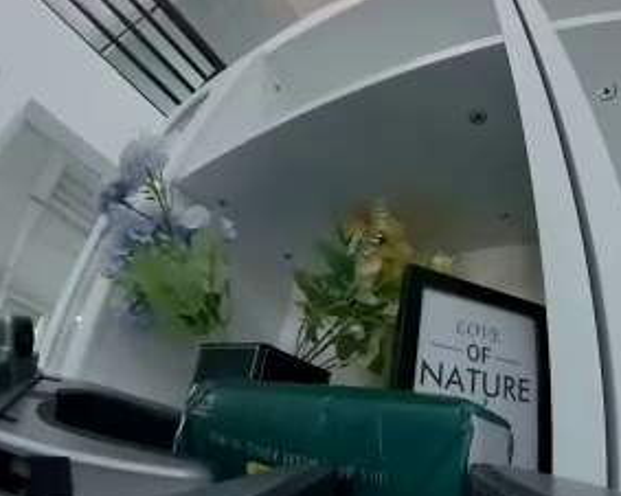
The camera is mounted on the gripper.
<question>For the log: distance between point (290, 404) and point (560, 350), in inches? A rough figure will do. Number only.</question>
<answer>4</answer>
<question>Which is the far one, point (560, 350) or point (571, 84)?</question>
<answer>point (571, 84)</answer>
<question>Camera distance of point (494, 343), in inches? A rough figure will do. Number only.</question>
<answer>9</answer>
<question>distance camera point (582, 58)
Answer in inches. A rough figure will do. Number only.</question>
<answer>6</answer>
